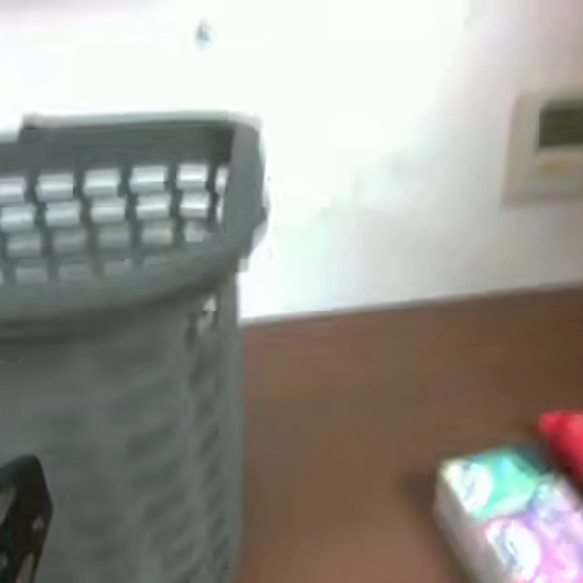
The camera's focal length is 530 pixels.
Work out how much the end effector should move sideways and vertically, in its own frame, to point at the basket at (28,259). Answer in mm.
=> 254 to the left, then 89 down
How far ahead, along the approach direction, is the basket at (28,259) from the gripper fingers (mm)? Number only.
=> 337
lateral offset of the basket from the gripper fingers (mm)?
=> 254 to the left
